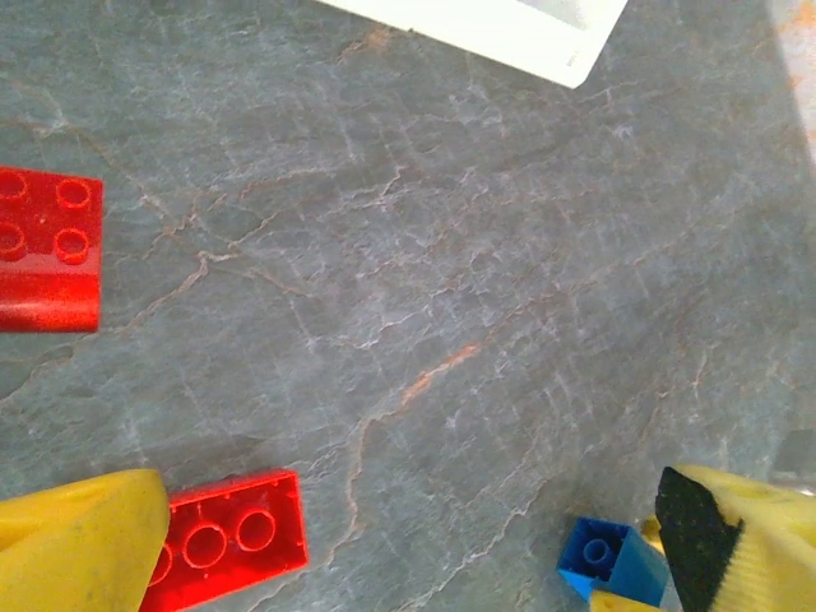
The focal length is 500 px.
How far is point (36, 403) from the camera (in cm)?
15.7
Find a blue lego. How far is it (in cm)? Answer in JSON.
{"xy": [607, 557], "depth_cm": 24.4}
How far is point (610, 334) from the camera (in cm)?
31.4
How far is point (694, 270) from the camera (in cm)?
38.3
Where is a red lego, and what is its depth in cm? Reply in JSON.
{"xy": [49, 211], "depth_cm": 15.1}
